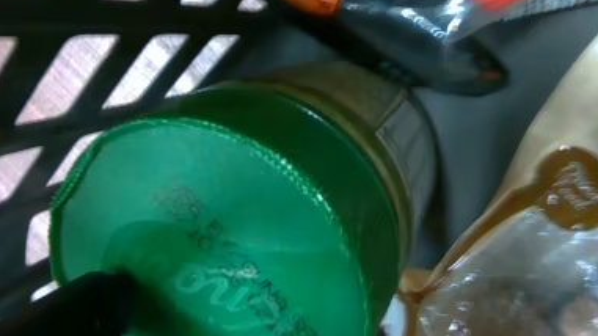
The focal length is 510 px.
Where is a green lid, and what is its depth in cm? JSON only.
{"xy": [222, 198], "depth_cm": 8.5}
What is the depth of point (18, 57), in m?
0.089
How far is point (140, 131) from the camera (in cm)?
8.5
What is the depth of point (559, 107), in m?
0.138
